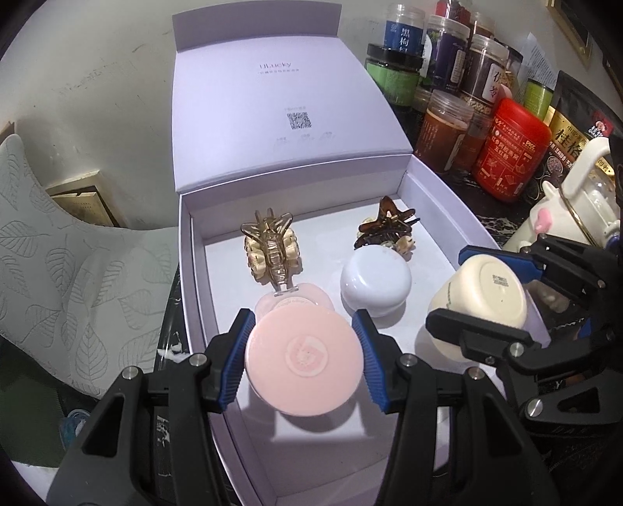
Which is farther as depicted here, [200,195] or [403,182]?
[403,182]

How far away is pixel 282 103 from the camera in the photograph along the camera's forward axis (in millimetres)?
191

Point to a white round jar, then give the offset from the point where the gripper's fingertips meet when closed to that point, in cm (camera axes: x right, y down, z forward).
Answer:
(376,282), offset (4.6, -1.4, 1.7)

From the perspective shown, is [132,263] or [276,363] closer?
[276,363]

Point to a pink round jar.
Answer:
(304, 362)

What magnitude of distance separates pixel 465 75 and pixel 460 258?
0.29 meters

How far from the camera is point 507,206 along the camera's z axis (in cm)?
28.0

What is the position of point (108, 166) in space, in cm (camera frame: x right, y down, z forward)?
(-51.3, -21.8, 43.9)

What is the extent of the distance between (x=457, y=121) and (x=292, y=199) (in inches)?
8.84

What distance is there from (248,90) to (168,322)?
8.60 inches

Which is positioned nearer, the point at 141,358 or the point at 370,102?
the point at 370,102

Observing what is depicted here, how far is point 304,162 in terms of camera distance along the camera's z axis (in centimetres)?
18.5

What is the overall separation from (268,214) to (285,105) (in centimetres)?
10.4

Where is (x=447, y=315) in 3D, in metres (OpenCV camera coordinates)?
(0.065, 0.030, 0.092)

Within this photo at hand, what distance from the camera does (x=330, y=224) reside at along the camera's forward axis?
0.22 meters

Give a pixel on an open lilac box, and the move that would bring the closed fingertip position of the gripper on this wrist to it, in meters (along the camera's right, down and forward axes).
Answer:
(187,249), offset (-0.079, -0.035, 0.018)

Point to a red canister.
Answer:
(510,151)

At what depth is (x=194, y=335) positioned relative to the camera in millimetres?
109

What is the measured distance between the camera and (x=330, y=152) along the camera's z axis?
0.19 metres

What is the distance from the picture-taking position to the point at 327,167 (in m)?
0.19

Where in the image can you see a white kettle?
(576, 202)

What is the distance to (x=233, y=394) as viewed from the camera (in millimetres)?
74

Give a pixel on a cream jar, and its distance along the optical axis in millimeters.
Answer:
(481, 304), 87 millimeters
